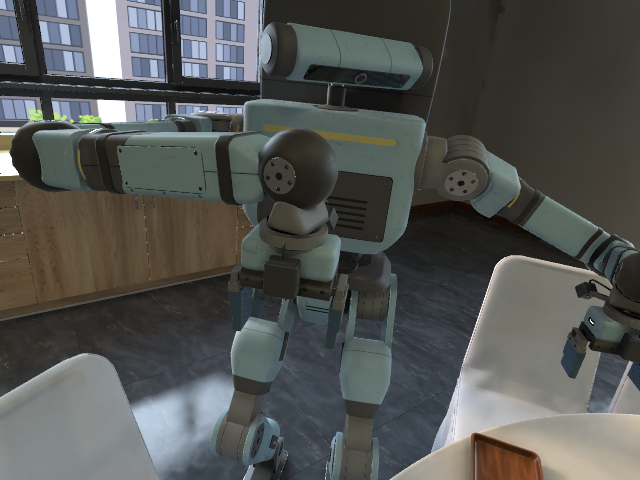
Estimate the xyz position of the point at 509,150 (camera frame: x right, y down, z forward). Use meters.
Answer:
(2.137, -1.009, 4.490)

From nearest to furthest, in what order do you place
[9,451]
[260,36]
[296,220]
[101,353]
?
[296,220], [9,451], [101,353], [260,36]

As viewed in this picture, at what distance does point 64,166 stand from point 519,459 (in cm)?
94.0

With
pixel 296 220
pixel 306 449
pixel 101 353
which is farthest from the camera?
pixel 101 353

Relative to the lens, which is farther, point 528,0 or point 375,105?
point 528,0

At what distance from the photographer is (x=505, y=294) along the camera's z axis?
4.581ft

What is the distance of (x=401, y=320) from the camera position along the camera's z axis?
261.5cm

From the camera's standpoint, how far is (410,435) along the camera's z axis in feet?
5.805

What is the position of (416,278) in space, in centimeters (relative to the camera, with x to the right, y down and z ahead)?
(77.5, 30.9, 319.8)

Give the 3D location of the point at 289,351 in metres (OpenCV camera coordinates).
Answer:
(-0.170, 0.622, 2.222)

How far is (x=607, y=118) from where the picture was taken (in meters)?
3.686

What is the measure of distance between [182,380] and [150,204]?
42.11 inches

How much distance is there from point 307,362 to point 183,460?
0.781 m

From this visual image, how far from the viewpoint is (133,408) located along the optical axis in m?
1.765

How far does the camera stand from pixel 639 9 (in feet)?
11.100

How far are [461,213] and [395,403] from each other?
138.65 inches

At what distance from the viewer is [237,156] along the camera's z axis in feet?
1.207

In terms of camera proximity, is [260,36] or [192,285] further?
[260,36]

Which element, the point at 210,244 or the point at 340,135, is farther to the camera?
the point at 210,244

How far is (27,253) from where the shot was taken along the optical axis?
2147mm

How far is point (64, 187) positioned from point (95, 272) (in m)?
2.135

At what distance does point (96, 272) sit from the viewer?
2.369 metres

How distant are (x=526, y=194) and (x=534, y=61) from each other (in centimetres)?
412.7
